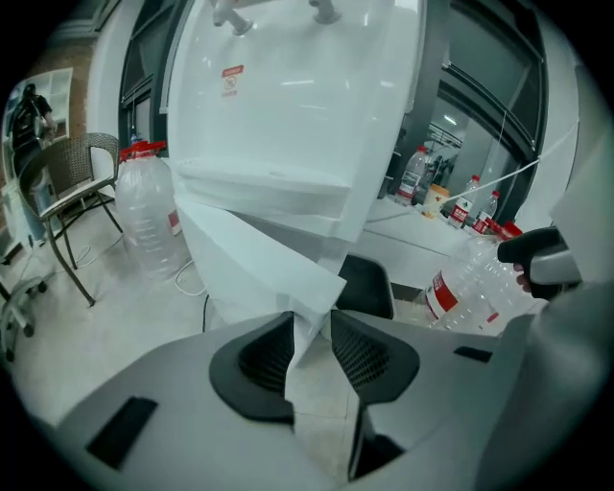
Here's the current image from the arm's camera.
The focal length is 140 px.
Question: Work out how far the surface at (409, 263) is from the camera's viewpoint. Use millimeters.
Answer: Approximately 480mm.

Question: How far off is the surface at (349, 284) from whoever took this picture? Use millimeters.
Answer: Close to 462mm.

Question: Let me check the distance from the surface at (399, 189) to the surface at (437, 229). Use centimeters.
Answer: It's about 20.9cm.

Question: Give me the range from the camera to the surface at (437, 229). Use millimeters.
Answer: 429mm from the camera.

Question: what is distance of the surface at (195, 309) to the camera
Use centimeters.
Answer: It's 42.6cm away.

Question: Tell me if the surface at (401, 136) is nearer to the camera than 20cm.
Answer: No

